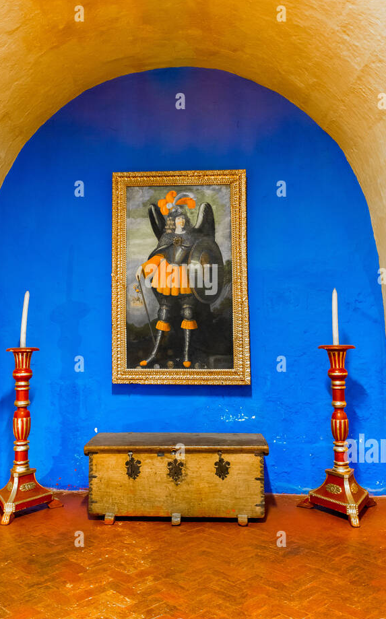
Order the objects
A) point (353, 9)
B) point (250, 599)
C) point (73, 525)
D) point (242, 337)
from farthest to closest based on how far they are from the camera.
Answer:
point (242, 337)
point (73, 525)
point (353, 9)
point (250, 599)

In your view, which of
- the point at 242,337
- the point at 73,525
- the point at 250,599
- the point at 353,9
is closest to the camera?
the point at 250,599

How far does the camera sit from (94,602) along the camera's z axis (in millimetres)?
2704

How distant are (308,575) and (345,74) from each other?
3545 mm

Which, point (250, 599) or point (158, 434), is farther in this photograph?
point (158, 434)

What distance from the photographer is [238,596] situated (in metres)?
2.78

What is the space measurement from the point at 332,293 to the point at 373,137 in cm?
135

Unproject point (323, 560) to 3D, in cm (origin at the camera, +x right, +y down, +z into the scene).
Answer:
(83, 160, 323)

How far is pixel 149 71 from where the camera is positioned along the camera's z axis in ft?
16.4

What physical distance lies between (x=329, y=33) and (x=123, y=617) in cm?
397

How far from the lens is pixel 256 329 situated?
469 cm

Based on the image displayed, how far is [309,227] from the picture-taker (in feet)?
15.6

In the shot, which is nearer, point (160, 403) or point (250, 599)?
point (250, 599)

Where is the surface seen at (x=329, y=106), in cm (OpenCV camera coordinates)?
(120, -178, 442)

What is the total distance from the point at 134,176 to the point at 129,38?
1172 mm

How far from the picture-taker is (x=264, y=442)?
13.1 ft

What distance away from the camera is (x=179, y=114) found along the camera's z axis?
4.90 meters

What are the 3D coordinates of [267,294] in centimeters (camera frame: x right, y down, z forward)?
(69, -15, 472)

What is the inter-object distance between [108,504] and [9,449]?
1.31 meters

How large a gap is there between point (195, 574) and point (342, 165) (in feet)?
12.2

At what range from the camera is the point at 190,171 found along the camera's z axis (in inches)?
186

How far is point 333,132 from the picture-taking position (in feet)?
15.5
